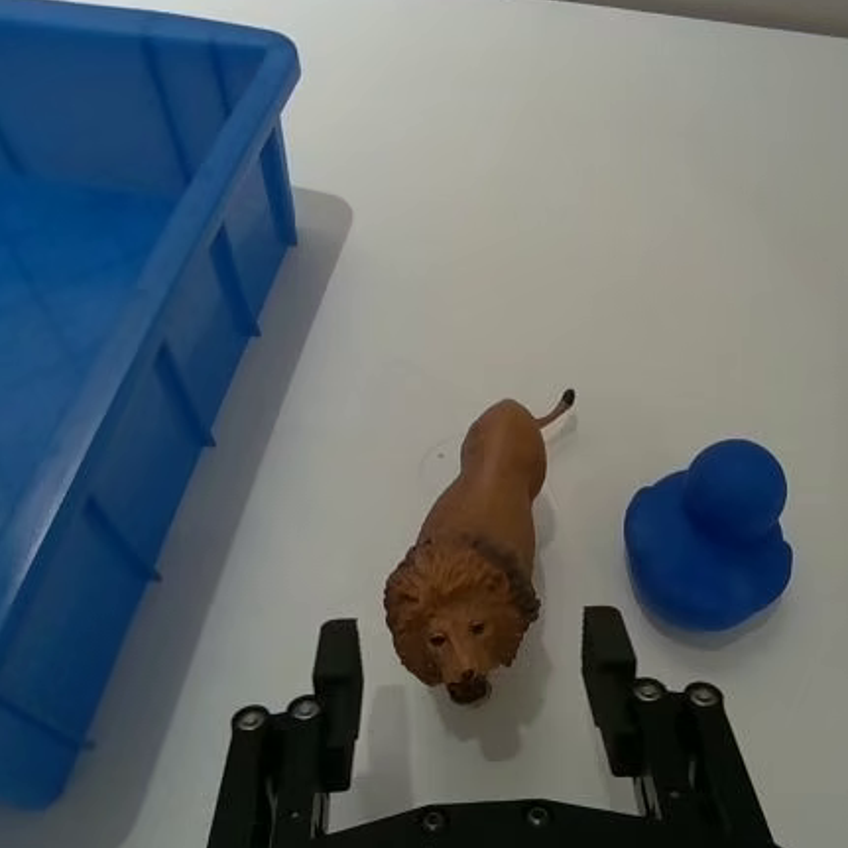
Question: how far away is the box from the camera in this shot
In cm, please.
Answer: 23.9 cm

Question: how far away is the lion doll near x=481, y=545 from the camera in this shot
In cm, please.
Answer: 16.7 cm

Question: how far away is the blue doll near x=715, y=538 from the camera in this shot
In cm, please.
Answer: 20.4 cm

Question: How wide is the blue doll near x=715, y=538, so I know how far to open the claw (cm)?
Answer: 4.1 cm

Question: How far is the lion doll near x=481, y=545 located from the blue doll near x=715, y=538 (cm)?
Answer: 7.3 cm

